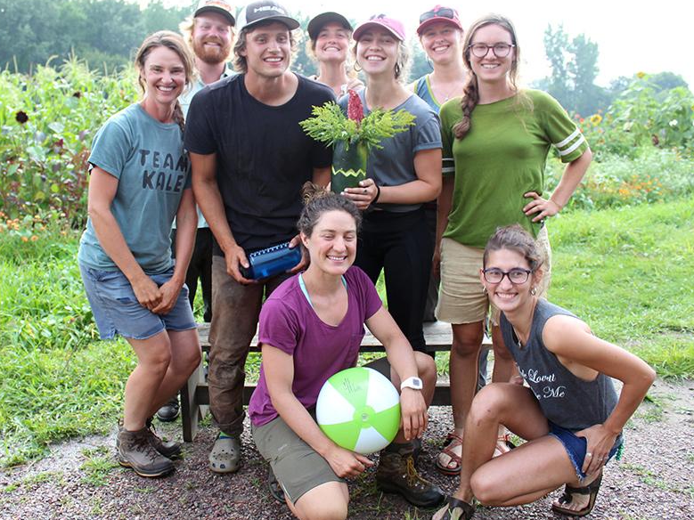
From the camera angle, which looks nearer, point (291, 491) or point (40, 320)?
point (291, 491)

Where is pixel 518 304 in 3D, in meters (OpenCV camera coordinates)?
(0.71, 0.18, 2.79)

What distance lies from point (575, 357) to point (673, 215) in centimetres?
689

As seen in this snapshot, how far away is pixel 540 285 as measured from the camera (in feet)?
10.7

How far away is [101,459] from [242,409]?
782 millimetres

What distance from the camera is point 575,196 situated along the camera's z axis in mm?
9888

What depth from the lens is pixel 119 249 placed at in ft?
10.3

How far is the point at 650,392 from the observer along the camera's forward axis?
4347 mm

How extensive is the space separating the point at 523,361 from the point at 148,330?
1.75 m

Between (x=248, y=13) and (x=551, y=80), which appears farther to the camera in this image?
(x=551, y=80)

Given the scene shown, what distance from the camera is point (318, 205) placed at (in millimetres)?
2941

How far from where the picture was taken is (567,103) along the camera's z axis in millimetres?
40937

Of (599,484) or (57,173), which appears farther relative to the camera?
(57,173)

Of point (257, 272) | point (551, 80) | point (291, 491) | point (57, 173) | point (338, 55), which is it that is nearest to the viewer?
point (291, 491)

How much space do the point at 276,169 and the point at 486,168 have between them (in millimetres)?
1006

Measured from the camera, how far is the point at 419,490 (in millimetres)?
3131

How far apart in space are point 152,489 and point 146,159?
1595 mm

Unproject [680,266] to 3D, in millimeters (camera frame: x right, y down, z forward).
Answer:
(3361, 67, 6845)

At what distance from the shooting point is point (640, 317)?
5.57 metres

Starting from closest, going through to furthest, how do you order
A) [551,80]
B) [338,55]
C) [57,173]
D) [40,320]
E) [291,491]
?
[291,491] → [338,55] → [40,320] → [57,173] → [551,80]

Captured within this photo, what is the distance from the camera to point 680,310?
5684mm

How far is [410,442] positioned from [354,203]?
3.72ft

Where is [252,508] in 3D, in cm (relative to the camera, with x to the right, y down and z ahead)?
(-44, 115, 316)
